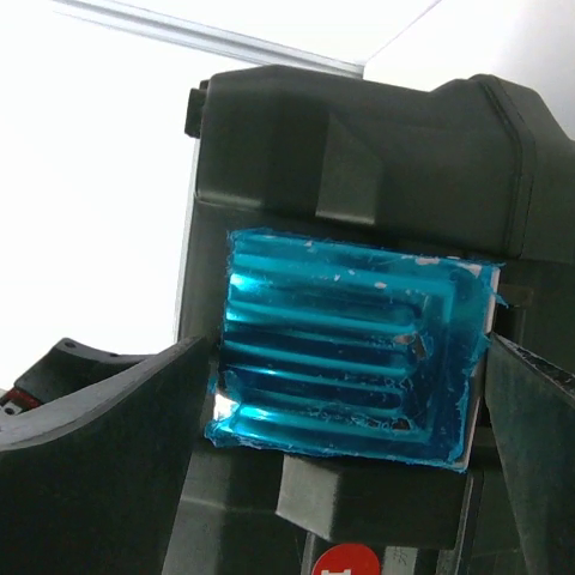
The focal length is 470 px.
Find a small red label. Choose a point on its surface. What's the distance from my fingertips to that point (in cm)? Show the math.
Where the fingertips would meet: at (342, 343), depth ≈ 14.9 cm
Small red label: at (349, 557), depth ≈ 17.1 cm
Ahead = object depth - fingertip depth = 17.1 - 14.9 = 2.2 cm
Right of the fingertips ≈ 0.2 cm
Down from the fingertips ≈ 8.2 cm
Total distance = √(ahead² + right² + down²) = √(2.2² + 0.2² + 8.2²) = 8.5 cm
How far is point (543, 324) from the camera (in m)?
0.179
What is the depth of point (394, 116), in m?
0.158
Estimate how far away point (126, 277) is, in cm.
74.1
